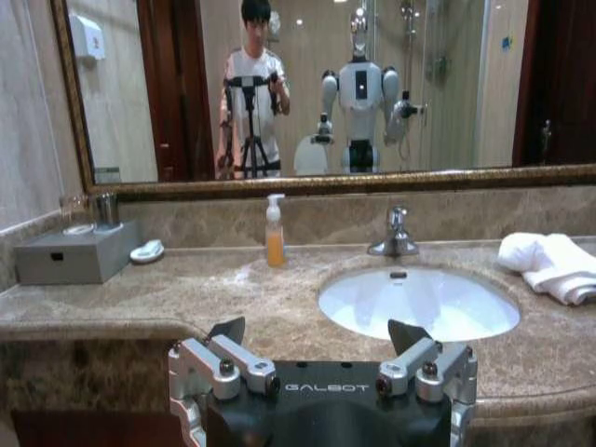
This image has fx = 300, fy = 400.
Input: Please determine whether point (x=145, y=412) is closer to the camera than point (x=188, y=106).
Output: Yes
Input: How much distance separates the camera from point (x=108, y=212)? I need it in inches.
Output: 37.7 in
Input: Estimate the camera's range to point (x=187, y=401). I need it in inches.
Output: 6.8 in
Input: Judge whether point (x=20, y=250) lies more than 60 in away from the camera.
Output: No
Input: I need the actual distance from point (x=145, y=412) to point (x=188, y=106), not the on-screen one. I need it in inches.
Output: 69.7 in
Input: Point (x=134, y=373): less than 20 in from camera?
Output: No
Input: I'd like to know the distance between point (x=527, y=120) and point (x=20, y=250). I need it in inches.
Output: 100.8 in
